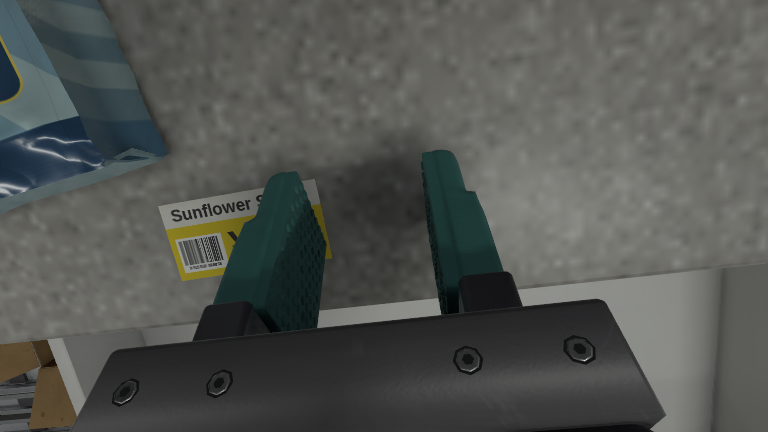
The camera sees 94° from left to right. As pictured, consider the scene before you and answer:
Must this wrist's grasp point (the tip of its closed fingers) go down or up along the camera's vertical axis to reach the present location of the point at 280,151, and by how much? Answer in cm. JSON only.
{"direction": "up", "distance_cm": 2.3}

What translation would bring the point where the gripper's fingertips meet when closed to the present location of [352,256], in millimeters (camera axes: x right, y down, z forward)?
(-9, 23, 31)

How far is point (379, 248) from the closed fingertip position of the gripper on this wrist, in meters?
0.035

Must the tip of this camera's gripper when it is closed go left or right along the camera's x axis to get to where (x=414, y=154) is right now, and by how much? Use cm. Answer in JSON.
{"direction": "right", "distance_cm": 1.8}

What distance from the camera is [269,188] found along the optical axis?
0.374 ft

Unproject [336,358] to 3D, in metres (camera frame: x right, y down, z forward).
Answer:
(-0.008, 0.025, 0.064)

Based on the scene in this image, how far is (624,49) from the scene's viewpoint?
13.7 centimetres

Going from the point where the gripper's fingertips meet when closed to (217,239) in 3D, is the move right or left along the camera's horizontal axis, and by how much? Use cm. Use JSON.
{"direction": "left", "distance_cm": 6.9}

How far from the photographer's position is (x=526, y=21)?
0.136 meters

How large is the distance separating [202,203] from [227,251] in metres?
0.024

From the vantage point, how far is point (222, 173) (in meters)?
0.156

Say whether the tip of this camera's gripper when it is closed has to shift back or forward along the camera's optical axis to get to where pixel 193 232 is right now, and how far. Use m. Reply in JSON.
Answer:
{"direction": "forward", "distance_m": 0.032}

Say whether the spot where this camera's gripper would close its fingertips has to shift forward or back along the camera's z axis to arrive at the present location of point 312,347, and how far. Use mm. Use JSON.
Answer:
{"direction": "back", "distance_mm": 65}

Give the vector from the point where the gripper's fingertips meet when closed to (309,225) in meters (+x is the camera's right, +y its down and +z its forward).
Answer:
(-0.020, 0.008, -0.006)

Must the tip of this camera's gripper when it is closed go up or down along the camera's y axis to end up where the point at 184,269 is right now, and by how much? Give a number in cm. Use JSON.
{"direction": "down", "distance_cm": 2.9}

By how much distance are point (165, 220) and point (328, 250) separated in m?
0.074

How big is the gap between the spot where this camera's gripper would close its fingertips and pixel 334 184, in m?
0.030

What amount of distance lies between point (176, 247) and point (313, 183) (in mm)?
71

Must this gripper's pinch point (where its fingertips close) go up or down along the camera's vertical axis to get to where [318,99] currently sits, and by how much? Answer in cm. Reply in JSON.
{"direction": "up", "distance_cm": 4.3}

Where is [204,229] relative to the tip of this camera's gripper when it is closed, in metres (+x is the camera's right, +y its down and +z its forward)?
(-0.075, 0.011, 0.031)
